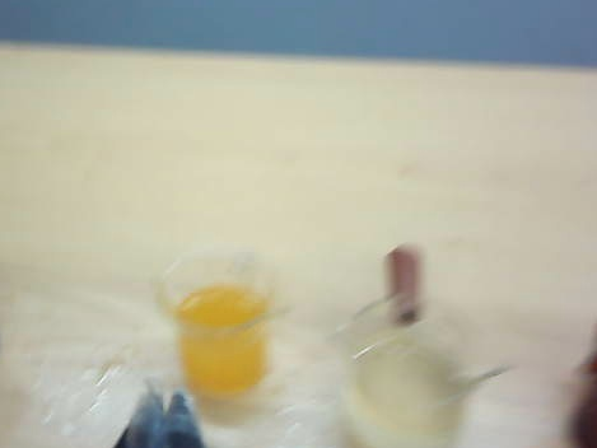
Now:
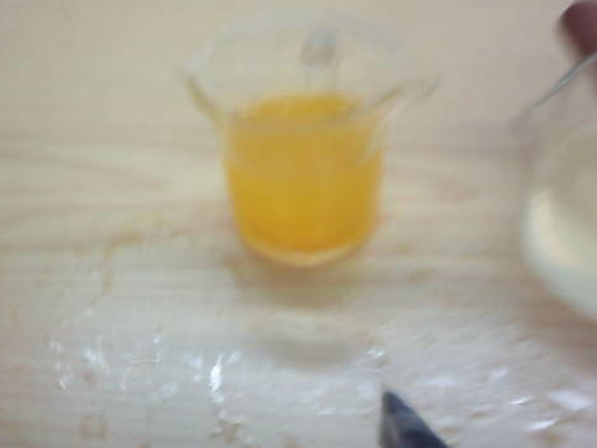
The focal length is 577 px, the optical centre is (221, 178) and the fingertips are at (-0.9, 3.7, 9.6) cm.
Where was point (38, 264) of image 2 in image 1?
[60, 374]
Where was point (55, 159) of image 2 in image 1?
[74, 298]
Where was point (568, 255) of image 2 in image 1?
[361, 412]
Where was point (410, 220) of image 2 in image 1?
[285, 371]
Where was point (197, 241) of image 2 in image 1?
[159, 369]
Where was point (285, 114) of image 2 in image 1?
[209, 313]
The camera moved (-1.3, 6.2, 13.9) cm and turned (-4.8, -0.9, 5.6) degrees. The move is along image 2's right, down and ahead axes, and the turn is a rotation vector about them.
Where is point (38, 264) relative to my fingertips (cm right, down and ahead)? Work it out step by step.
In image 1: (60, 374)
Lens distortion: small
Without the rotation = (60, 374) rotated by (4.8, 0.9, -5.6) degrees = (91, 335)
Parallax in y = 335 - 264 = 71 px
Pixels from centre = 335 - 178 = 157 px
Depth = (focal length * move down - pixels from centre * move ahead) / parallax = (577 * 6.2 - 157 * 13.9) / 71 = (3577.4 - 2182.3) / 71 = 1395.1 / 71 = 19.6 cm
Right of the camera = (x - centre x) * depth / focal length = (38 - 221) * 19.6 / 577 = -6.2 cm
Down from the camera = (y - centre y) * depth / focal length = (264 - 178) * 19.6 / 577 = 2.9 cm
From the fingertips = (right, down, depth) - fingertips = (-6.2, 2.9, 19.6) - (-0.9, 3.7, 9.6) = (-5.3, -0.8, 10.0) cm
Between the fingers? no
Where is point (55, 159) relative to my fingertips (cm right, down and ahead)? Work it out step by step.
In image 1: (74, 298)
Lens distortion: small
Without the rotation = (74, 298) rotated by (4.8, 0.9, -5.6) degrees = (96, 261)
Parallax in y = 261 - 159 = 102 px
Pixels from centre = 261 - 178 = 83 px
Depth = (focal length * move down - pixels from centre * move ahead) / parallax = (577 * 6.2 - 83 * 13.9) / 102 = (3577.4 - 1153.7) / 102 = 2423.7 / 102 = 23.8 cm
Right of the camera = (x - centre x) * depth / focal length = (55 - 221) * 23.8 / 577 = -6.8 cm
Down from the camera = (y - centre y) * depth / focal length = (159 - 178) * 23.8 / 577 = -0.8 cm
From the fingertips = (right, down, depth) - fingertips = (-6.8, -0.8, 23.8) - (-0.9, 3.7, 9.6) = (-5.9, -4.5, 14.2) cm
Between the fingers? no
